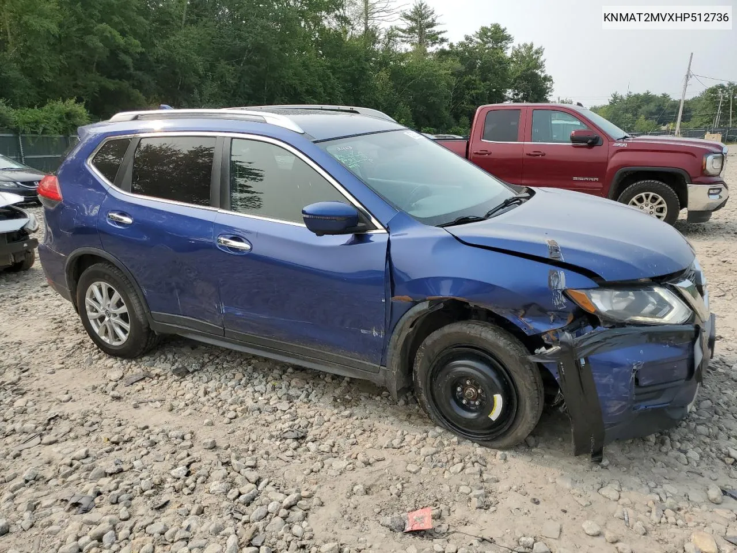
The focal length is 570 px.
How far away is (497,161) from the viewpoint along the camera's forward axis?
900 centimetres

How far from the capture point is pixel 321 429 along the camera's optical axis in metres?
3.38

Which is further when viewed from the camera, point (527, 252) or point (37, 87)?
point (37, 87)

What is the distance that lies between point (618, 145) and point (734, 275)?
289 centimetres

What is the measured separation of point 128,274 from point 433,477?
257cm

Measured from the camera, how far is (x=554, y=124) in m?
8.77

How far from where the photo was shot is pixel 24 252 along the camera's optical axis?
680 cm

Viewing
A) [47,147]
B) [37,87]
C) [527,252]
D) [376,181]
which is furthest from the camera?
[37,87]

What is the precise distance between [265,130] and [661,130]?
78.4 m

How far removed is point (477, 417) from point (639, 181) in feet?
21.7

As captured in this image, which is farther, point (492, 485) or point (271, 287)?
point (271, 287)

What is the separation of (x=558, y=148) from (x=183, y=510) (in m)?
7.62

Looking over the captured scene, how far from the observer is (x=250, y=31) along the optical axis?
130 ft

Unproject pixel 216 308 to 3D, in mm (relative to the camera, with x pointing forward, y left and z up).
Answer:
(3730, 986, -208)

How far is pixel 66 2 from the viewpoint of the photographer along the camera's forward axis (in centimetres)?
2792

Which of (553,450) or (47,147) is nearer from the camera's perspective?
(553,450)

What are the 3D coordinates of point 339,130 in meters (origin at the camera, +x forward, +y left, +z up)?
(3.71, 0.18, 0.94)

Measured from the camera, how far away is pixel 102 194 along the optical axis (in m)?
4.15

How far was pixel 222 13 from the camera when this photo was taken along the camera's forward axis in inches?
1617

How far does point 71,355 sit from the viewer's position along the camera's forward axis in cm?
455

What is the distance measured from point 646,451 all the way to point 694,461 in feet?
0.73

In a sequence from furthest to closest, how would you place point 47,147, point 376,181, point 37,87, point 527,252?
point 37,87, point 47,147, point 376,181, point 527,252

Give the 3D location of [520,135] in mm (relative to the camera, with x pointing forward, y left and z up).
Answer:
(8914, -2366, 2187)
